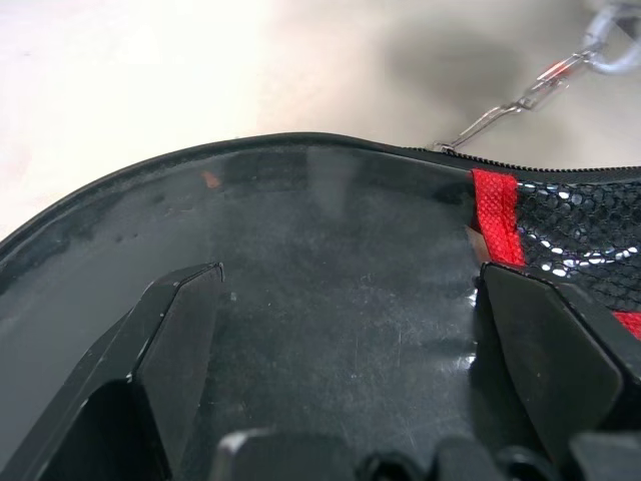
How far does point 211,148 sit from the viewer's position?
0.12m

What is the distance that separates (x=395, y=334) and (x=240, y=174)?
66 mm

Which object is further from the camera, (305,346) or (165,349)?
(305,346)

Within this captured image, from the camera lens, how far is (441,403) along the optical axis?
0.296 ft

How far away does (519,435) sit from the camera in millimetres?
83

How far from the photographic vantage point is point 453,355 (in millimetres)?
96

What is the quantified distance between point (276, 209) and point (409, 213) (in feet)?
0.13

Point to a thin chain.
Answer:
(516, 105)

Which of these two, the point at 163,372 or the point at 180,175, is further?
the point at 180,175

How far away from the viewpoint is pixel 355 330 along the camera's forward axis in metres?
0.10

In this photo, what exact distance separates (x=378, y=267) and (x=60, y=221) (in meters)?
0.09

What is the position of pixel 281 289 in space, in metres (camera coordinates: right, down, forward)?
(-0.010, 0.013, 0.108)

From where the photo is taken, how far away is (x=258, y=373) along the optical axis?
0.317 feet

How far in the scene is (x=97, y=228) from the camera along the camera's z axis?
4.56 inches

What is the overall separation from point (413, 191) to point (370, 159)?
16mm

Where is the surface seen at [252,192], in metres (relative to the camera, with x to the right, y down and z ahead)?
(-0.021, -0.015, 0.123)

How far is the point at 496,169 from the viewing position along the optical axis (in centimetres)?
10.8

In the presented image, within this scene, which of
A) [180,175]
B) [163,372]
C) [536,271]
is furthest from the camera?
[180,175]
